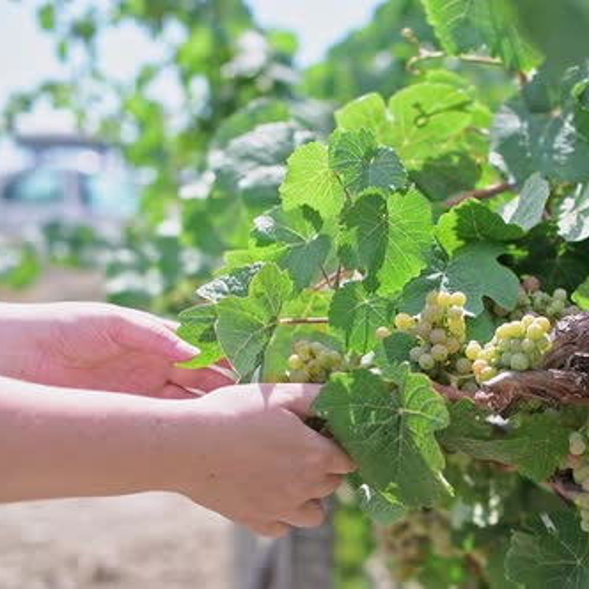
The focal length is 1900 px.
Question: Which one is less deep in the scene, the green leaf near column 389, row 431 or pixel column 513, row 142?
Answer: the green leaf near column 389, row 431

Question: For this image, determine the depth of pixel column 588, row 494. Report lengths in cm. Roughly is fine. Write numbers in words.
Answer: one hundred forty-five centimetres

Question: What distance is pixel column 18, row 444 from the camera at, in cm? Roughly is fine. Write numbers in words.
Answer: one hundred thirty-two centimetres

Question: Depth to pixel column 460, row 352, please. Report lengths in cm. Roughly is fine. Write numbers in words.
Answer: one hundred forty-five centimetres

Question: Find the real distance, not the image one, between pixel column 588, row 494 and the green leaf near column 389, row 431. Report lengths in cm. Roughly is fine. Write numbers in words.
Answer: seventeen centimetres

